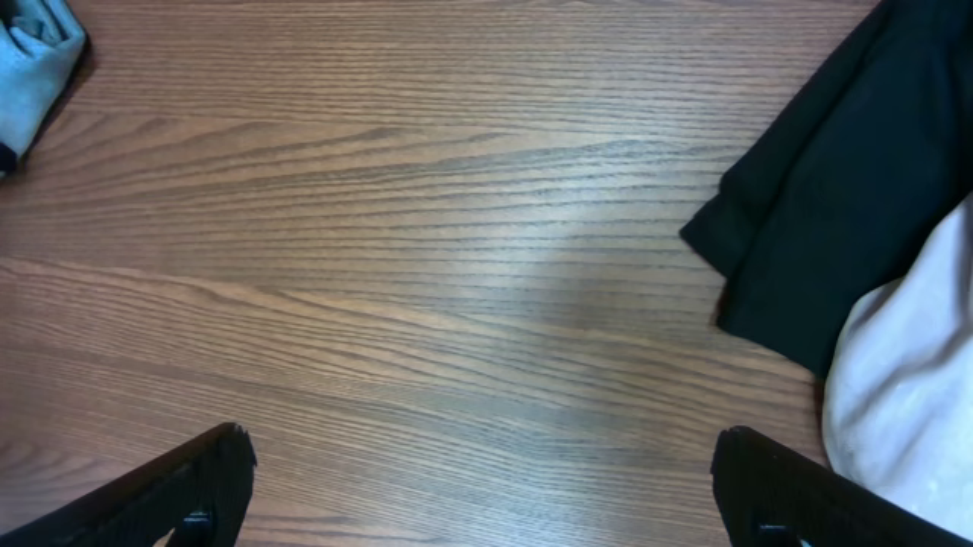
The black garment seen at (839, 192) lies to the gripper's right.
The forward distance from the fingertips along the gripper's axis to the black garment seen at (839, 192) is 7.3 inches.
